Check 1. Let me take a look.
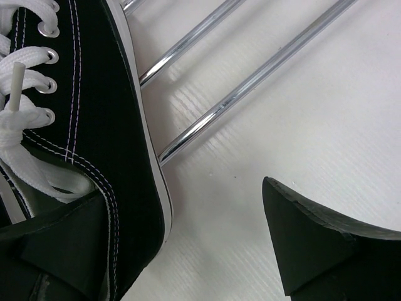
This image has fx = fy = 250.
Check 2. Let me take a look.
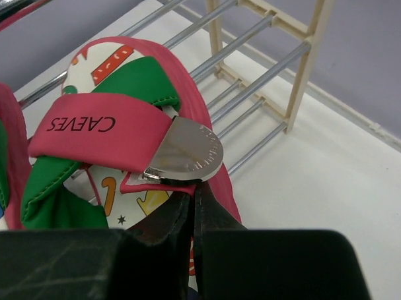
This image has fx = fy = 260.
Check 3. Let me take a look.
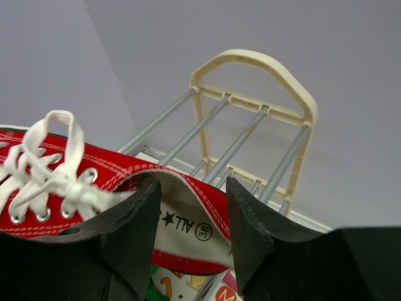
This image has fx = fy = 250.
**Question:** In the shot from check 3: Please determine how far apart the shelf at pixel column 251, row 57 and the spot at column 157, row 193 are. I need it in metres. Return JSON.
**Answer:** {"result_m": 0.21}

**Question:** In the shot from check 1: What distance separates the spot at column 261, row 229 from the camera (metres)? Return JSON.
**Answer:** {"result_m": 0.20}

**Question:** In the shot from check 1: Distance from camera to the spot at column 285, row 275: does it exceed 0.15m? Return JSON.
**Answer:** {"result": false}

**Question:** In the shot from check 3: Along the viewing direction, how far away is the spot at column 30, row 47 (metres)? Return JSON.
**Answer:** {"result_m": 0.48}

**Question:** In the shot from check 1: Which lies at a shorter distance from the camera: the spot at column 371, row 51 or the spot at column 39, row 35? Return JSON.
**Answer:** {"result": "spot at column 39, row 35"}

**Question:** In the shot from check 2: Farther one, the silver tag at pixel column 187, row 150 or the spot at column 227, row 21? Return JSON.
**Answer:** {"result": "spot at column 227, row 21"}

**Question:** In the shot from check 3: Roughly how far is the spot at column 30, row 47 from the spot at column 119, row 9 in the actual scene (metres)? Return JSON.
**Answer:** {"result_m": 0.19}

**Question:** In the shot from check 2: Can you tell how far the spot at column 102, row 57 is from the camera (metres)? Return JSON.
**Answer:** {"result_m": 0.20}

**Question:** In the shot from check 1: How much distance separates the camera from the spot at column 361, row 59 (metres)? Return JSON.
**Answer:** {"result_m": 0.20}

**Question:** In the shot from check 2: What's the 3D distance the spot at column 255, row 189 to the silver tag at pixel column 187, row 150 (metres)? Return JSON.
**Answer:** {"result_m": 0.30}

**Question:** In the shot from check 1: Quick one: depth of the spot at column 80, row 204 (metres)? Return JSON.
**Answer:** {"result_m": 0.10}

